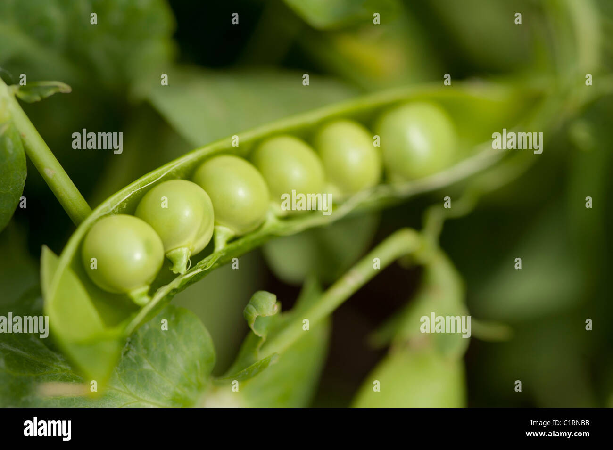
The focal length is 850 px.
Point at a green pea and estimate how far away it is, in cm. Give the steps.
Pixel: (178, 218)
Edges: (166, 182), (184, 271)
Size in pixels = √((184 − 166)² + (271 − 182)²) = 91 px
True size ≈ 1.0 cm
Depth = focal length × true size ÷ size in pixels = 850 × 1.0 ÷ 91 = 9.3 cm
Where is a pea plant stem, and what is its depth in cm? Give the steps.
Pixel: (345, 287)
Edges: (259, 355), (417, 232)
Size in pixels = √((417 − 259)² + (355 − 232)²) = 200 px
True size ≈ 2.6 cm
Depth = focal length × true size ÷ size in pixels = 850 × 2.6 ÷ 200 = 11.1 cm
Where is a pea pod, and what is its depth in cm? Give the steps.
Pixel: (300, 126)
Edges: (46, 306), (539, 90)
Size in pixels = √((539 − 46)² + (306 − 90)²) = 538 px
True size ≈ 6.8 cm
Depth = focal length × true size ÷ size in pixels = 850 × 6.8 ÷ 538 = 10.7 cm
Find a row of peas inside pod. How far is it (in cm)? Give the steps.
Pixel: (262, 190)
Edges: (85, 261), (449, 120)
Size in pixels = √((449 − 85)² + (261 − 120)²) = 390 px
True size ≈ 4.8 cm
Depth = focal length × true size ÷ size in pixels = 850 × 4.8 ÷ 390 = 10.5 cm
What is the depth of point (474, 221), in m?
0.15
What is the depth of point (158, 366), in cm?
10.1
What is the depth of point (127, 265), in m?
0.09
